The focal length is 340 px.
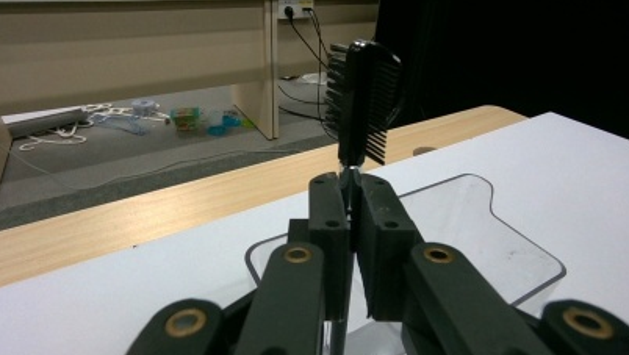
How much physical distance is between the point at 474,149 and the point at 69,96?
1.476m

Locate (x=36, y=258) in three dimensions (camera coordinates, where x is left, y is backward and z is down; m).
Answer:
(0.223, -0.273, 0.065)

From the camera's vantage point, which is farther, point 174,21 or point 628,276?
point 174,21

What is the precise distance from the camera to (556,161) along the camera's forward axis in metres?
0.392

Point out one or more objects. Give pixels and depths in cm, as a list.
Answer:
- black comb (360, 100): 10.4 cm

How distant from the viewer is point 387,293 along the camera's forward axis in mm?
82

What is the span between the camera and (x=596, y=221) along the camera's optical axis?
307 millimetres

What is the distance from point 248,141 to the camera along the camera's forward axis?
5.904ft

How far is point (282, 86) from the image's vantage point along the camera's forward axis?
2445mm

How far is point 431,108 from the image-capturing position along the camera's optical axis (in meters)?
1.483

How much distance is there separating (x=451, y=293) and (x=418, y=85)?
144.7 centimetres

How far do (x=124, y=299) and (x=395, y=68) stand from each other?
0.232m

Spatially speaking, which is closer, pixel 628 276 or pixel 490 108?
pixel 628 276

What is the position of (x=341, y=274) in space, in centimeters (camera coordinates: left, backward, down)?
(-0.7, -8.4, 2.4)

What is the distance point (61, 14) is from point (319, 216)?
1493 mm

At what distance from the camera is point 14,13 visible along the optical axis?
1.108 meters

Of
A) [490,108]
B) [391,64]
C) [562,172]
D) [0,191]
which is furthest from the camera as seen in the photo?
[0,191]

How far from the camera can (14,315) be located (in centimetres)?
21.8
